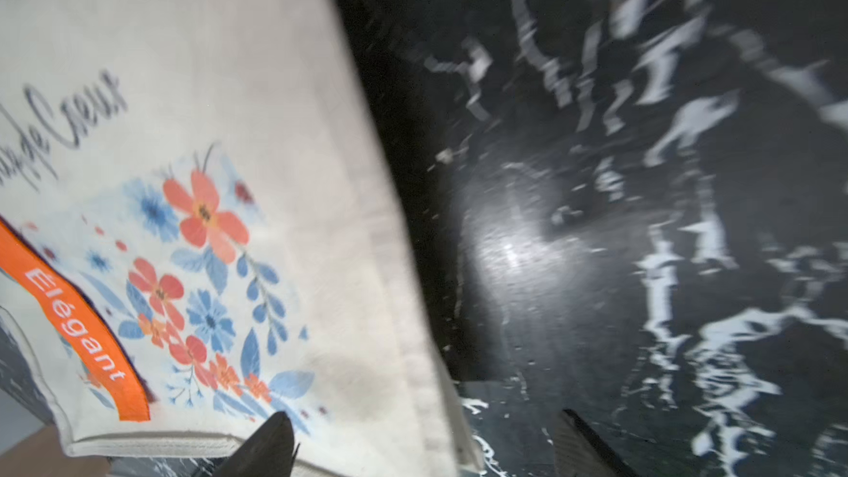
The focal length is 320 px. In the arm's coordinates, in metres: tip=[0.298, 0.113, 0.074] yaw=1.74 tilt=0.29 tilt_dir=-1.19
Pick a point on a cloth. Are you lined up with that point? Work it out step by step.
Cloth: at (179, 160)
Where the gripper would land: (466, 289)
Error right in the picture ≈ -0.117 m
Error up in the picture ≈ 0.052 m
Picture right, in the arm's axes = (cos(yaw), sin(yaw)) = (cos(1.74), sin(1.74)) = (-0.168, 0.986)
Picture up, in the arm's axes = (-sin(yaw), cos(yaw)) = (-0.986, -0.168)
Move = error right * picture right + error up * picture up = -0.117 * (-0.168, 0.986) + 0.052 * (-0.986, -0.168) = (-0.032, -0.124) m
Goal = tip + move = (0.298, 0.113) + (-0.032, -0.124) = (0.266, -0.011) m
Distance to move = sqrt((-0.032)^2 + (-0.124)^2) = 0.128 m
Lined up (within 0.02 m)? 0.128 >= 0.02, so no
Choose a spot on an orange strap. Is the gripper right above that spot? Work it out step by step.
Orange strap: at (73, 317)
Where the gripper would land: (466, 289)
Error right in the picture ≈ -0.264 m
Error up in the picture ≈ -0.062 m
Picture right, in the arm's axes = (cos(yaw), sin(yaw)) = (cos(1.74), sin(1.74)) = (-0.168, 0.986)
Picture up, in the arm's axes = (-sin(yaw), cos(yaw)) = (-0.986, -0.168)
Move = error right * picture right + error up * picture up = -0.264 * (-0.168, 0.986) + (-0.062) * (-0.986, -0.168) = (0.105, -0.250) m
Goal = tip + move = (0.298, 0.113) + (0.105, -0.250) = (0.403, -0.137) m
Distance to move = sqrt(0.105^2 + (-0.250)^2) = 0.271 m
Lined up (within 0.02 m)? 0.271 >= 0.02, so no
